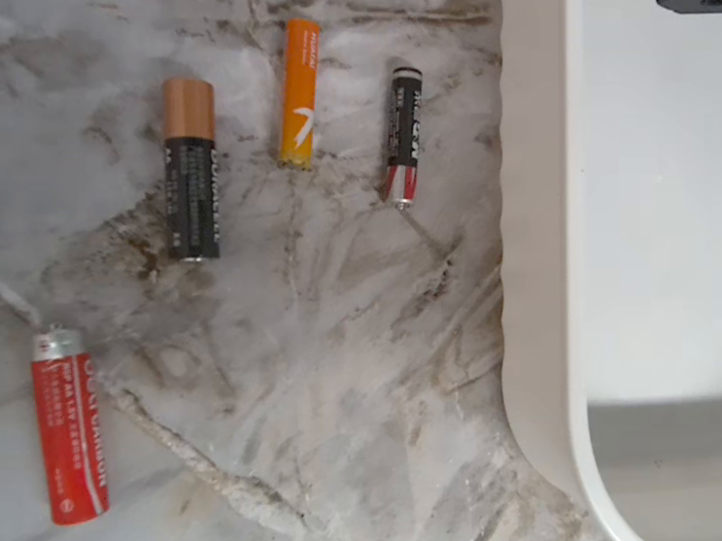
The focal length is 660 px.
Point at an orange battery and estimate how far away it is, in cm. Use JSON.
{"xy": [305, 35], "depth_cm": 20.0}
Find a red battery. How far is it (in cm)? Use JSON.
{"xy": [59, 355], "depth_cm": 17.3}
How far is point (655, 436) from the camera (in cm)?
25.0
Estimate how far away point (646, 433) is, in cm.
24.9
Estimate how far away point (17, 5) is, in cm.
17.9
